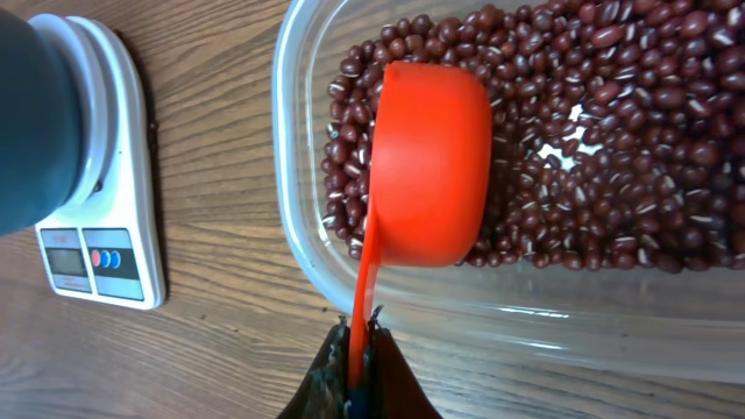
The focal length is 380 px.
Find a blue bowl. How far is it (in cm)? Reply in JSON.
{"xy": [40, 108], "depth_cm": 21.6}
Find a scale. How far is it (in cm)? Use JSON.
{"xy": [97, 234], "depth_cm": 28.5}
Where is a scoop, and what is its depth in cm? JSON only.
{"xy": [433, 122], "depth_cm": 9.5}
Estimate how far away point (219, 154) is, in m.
0.246
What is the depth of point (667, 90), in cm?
11.1
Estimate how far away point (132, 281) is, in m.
0.274
